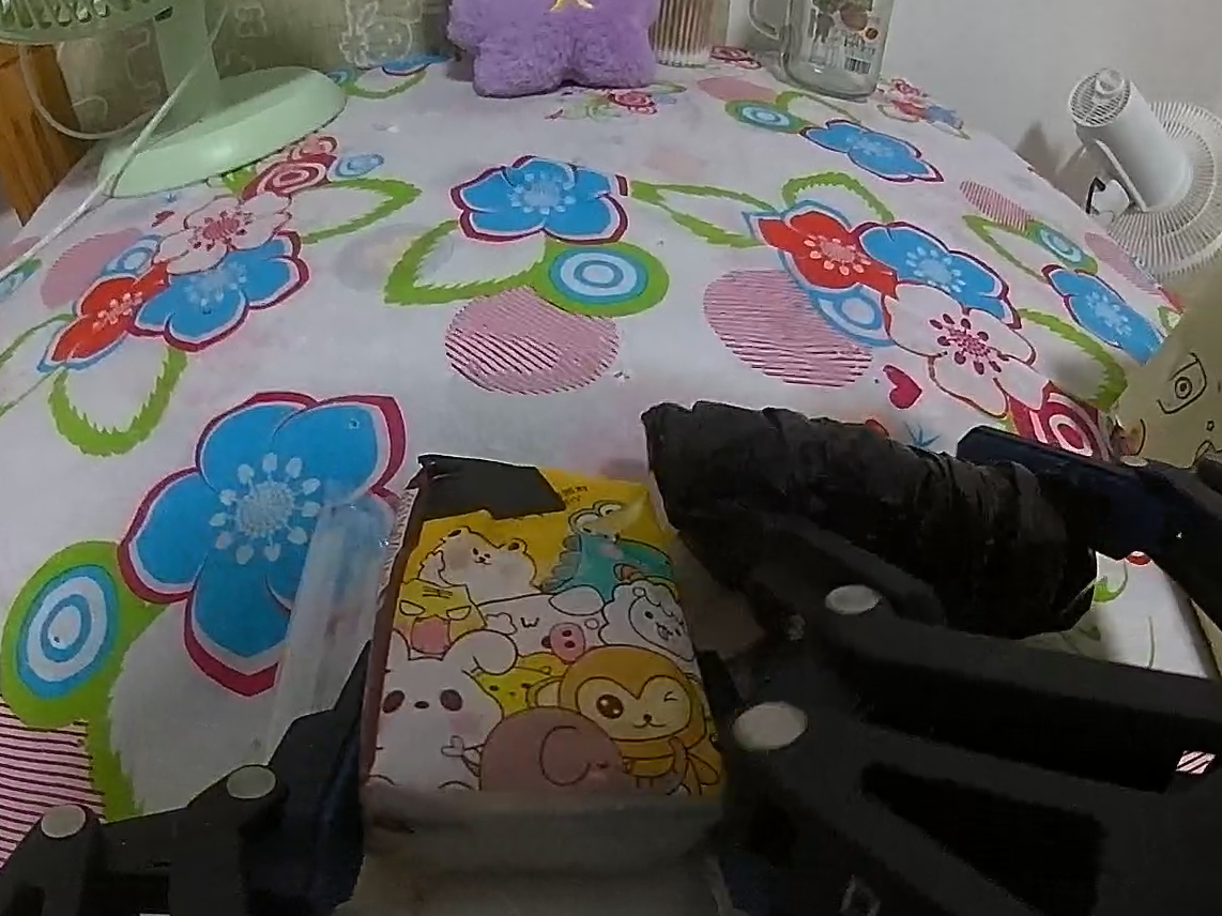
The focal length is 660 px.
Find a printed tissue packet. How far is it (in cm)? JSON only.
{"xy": [538, 724], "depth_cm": 8.1}
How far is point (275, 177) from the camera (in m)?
0.295
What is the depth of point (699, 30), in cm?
38.7
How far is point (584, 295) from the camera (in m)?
0.215
